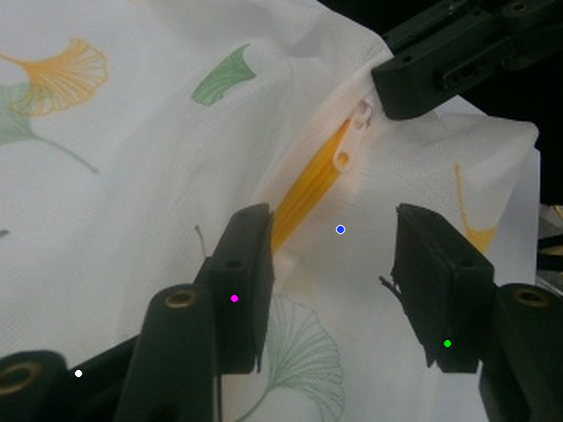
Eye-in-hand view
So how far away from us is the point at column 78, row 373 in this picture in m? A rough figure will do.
0.06m.
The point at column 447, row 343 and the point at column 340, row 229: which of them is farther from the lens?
The point at column 340, row 229.
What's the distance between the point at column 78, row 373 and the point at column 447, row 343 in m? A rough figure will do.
0.07m.
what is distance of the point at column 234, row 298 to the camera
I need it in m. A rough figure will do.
0.07m.
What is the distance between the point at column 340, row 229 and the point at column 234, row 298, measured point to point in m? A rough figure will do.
0.10m.
